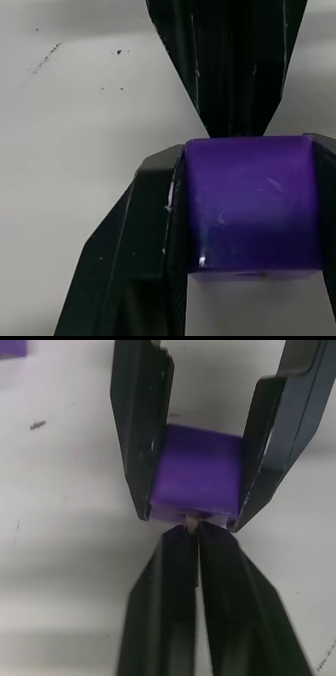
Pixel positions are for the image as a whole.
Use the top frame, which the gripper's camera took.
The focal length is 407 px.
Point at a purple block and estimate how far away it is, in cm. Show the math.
Location: (253, 204)
Endpoints: (249, 138), (256, 272)
Apparent span = √((256 - 249)² + (272 - 138)²) = 134 px
Real span ≈ 2.8 cm
Depth = focal length · real span / apparent span = 407 · 2.8 / 134 = 8.5 cm
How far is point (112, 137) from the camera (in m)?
0.124
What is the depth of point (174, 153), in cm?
8.5
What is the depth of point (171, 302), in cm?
6.2
